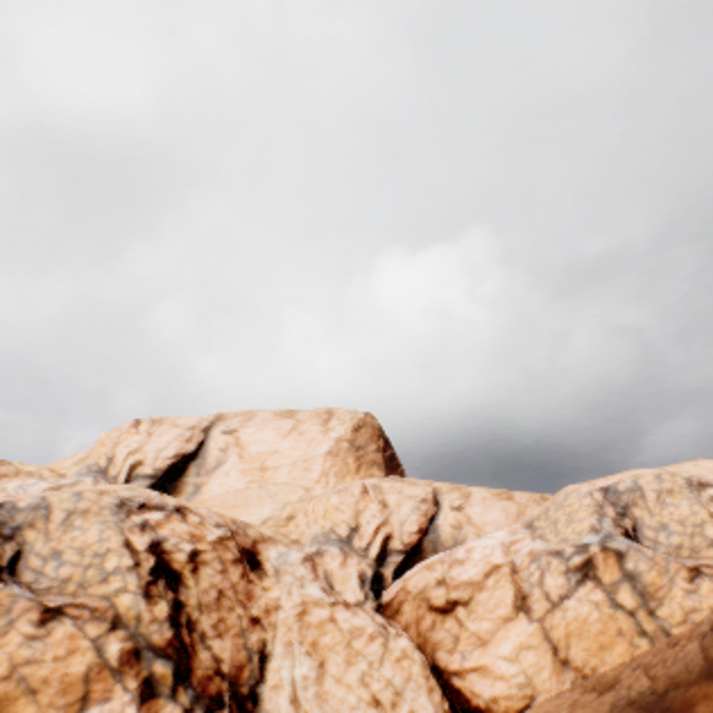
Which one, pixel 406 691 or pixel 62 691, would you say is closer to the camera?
pixel 62 691

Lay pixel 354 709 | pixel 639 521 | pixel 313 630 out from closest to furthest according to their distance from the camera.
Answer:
1. pixel 354 709
2. pixel 313 630
3. pixel 639 521

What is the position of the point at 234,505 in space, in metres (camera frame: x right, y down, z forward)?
(-6.99, 9.17, 43.49)

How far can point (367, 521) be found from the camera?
38422 millimetres

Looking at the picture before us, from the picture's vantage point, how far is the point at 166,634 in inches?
1043

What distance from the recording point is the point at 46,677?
78.9 feet

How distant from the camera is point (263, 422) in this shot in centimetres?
7534

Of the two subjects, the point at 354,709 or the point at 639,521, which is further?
the point at 639,521

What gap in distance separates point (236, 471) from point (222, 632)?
43.0 meters

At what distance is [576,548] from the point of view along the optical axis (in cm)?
3488

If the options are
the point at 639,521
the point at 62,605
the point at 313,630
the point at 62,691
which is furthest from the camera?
the point at 639,521

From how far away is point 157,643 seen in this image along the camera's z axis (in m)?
26.2

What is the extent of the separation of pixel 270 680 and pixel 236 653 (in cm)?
180

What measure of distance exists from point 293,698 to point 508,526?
17.3m

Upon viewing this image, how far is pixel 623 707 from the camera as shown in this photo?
7.38m

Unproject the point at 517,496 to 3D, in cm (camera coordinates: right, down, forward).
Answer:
(1002, 889, 4307)

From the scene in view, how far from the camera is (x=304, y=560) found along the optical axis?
35865 millimetres

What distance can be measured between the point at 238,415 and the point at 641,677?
233ft

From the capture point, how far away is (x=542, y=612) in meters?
32.8

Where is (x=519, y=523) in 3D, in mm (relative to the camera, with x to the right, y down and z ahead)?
(9432, 9810, 39840)

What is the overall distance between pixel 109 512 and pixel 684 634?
25015 mm

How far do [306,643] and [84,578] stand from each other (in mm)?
9520
